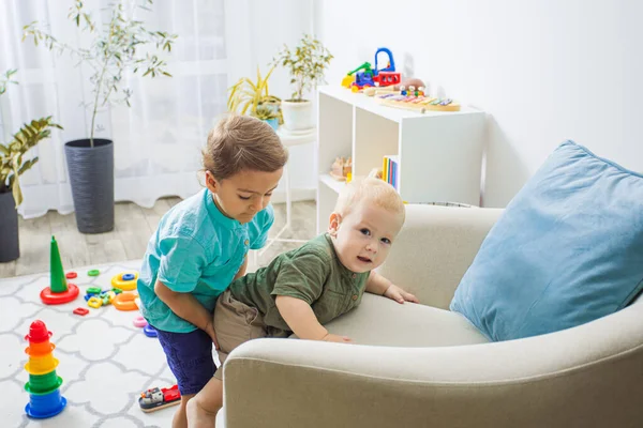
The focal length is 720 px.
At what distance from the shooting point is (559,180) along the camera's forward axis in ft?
5.33

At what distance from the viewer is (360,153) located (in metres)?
2.90

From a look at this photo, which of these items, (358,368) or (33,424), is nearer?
(358,368)

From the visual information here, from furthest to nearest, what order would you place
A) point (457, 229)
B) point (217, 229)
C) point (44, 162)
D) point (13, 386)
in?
point (44, 162), point (13, 386), point (457, 229), point (217, 229)

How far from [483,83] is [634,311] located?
4.54ft

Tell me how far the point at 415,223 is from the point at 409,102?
80 centimetres

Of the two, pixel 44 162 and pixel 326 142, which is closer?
pixel 326 142

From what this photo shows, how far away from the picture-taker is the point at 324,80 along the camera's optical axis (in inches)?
153

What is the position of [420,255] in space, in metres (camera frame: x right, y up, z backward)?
(0.26, -0.11, -1.91)

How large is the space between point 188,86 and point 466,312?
2649 mm

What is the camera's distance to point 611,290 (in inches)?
55.2

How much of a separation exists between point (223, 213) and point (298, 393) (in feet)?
1.63

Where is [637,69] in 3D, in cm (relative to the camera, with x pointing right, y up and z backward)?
(83, 38, -190)

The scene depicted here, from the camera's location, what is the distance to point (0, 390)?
227cm

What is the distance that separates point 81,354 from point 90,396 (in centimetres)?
29

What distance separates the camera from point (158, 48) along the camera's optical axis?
151 inches

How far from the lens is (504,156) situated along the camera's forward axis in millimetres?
2473

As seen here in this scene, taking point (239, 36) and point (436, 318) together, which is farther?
point (239, 36)

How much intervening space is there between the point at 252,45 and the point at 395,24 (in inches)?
45.0

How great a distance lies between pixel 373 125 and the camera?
9.49ft

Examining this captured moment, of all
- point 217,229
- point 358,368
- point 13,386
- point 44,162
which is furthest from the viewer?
point 44,162

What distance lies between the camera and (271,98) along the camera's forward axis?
3.33 metres

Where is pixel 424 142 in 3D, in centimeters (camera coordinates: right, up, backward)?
(35, 24, -248)
